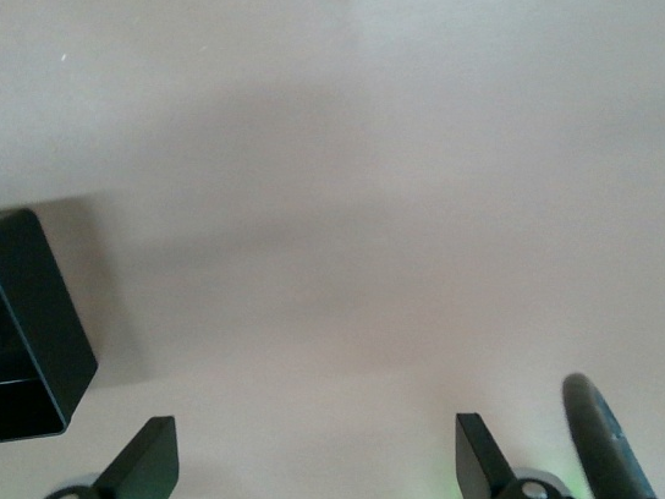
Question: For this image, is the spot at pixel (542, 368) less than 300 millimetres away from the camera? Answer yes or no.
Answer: No

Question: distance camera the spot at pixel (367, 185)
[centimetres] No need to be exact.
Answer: Depth: 52 centimetres.

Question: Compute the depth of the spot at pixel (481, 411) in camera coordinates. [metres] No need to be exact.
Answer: The depth is 0.64 metres.

